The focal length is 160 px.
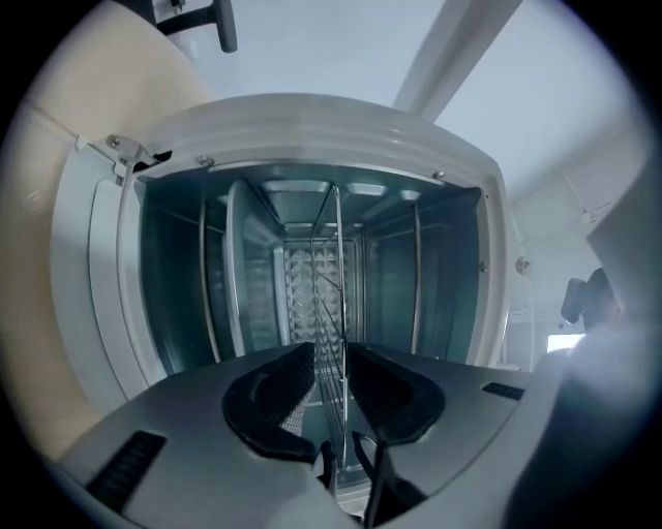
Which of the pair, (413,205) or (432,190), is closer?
(432,190)

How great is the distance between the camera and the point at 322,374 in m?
0.309

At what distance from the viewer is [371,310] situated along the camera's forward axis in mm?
276

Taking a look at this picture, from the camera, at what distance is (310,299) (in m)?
0.317

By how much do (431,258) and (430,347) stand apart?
0.311 ft

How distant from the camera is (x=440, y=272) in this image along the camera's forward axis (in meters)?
0.131

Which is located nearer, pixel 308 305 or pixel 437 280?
pixel 437 280

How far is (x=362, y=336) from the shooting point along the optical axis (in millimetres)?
307

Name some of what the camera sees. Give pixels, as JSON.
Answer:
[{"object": "wire rack", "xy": [337, 257]}, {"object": "baking tray", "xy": [250, 269]}]

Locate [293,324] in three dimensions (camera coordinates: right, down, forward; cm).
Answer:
(-8.2, 13.0, 30.5)

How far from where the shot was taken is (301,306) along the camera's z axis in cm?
31.2

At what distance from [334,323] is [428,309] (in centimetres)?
21.9

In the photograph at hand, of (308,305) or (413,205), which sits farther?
(308,305)

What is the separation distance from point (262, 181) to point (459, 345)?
0.202 meters

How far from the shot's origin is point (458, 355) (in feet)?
0.343

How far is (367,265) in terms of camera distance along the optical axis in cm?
28.6

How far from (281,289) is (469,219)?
0.913ft

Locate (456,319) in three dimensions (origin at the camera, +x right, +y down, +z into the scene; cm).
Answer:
(10.7, 5.0, 10.9)
